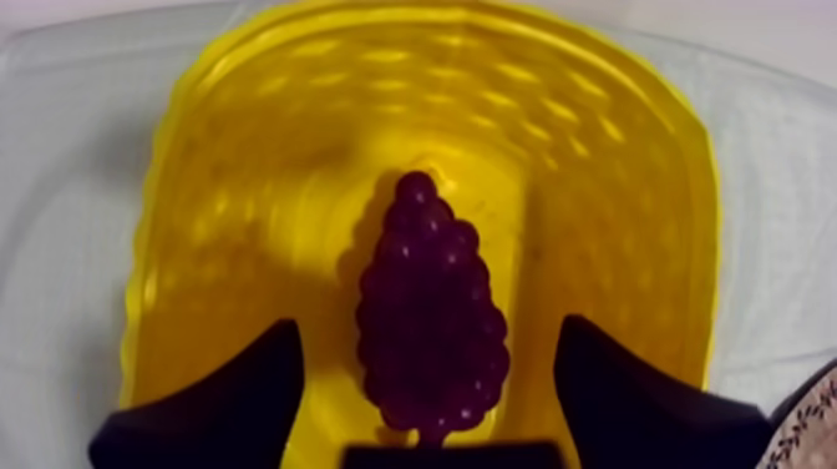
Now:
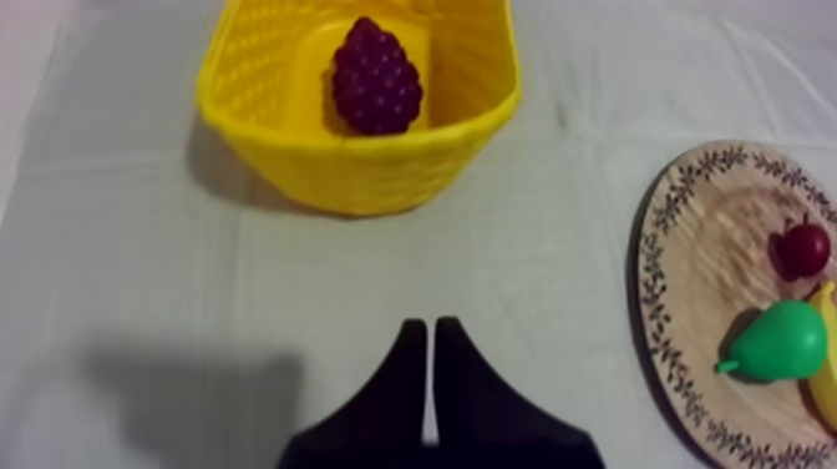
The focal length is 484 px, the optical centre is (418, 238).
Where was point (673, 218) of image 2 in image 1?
out of view
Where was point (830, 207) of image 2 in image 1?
out of view
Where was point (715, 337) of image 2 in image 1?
out of view
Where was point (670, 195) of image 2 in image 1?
[776, 454]
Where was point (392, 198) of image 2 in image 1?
out of view
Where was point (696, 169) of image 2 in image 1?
[815, 408]
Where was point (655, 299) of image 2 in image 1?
out of view
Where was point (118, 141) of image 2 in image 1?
[45, 331]
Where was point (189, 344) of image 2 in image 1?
out of view
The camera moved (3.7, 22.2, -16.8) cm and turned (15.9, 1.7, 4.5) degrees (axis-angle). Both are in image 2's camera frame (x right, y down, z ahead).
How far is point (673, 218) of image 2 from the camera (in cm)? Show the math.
Same point in image 1: out of view, so can't triangulate
Estimated depth ≈ 35.5 cm
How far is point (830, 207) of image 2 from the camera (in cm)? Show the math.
Same point in image 1: out of view, so can't triangulate
Estimated depth ≈ 37.2 cm
